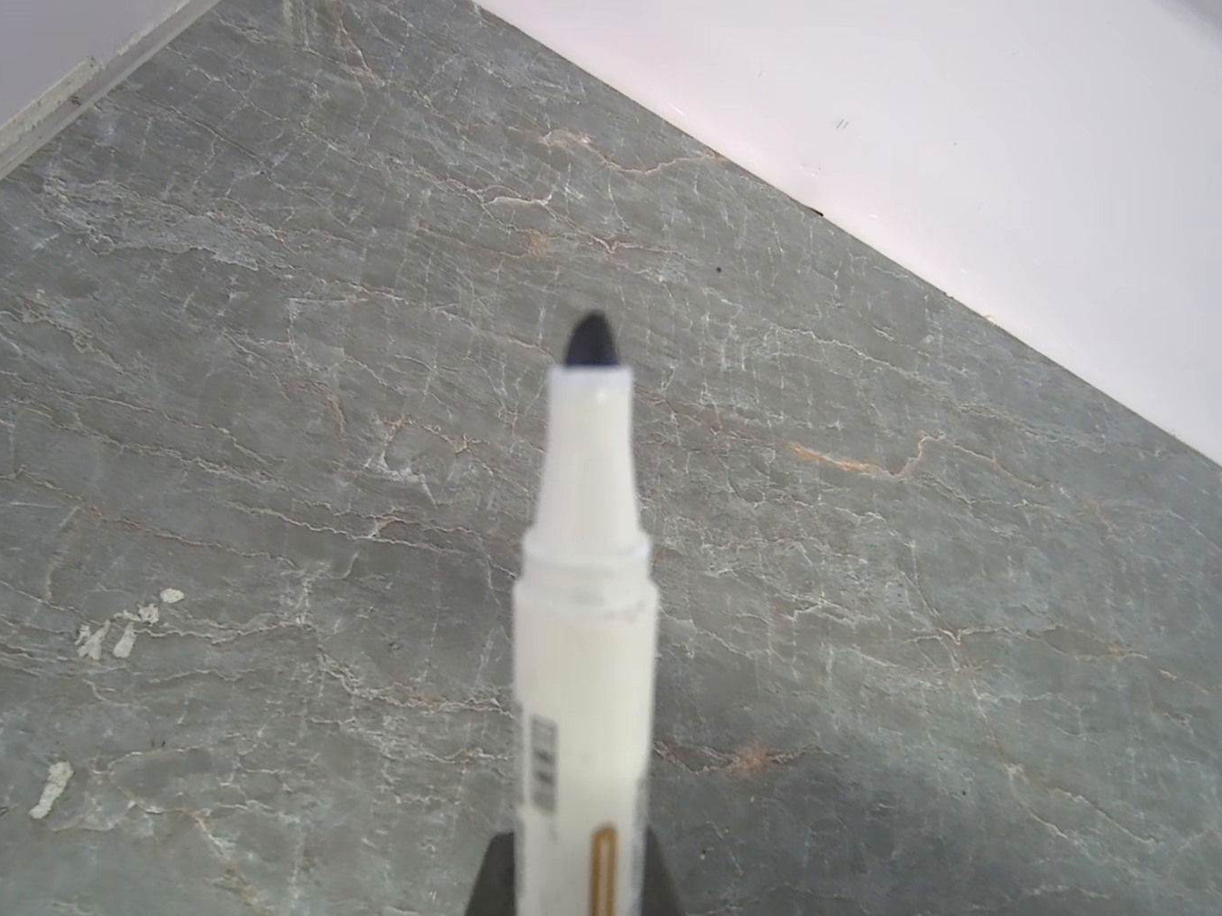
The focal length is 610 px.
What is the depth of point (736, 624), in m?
0.302
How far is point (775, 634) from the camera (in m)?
0.307
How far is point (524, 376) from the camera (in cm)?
31.7
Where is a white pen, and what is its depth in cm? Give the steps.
Location: (585, 597)
Edge pixels: (514, 692), (652, 692)
Size in the image = 652 − 514 = 138 px
True size ≈ 1.3 cm
Distance from the camera = focal length × true size / size in the image = 610 × 1.3 / 138 = 5.7 cm
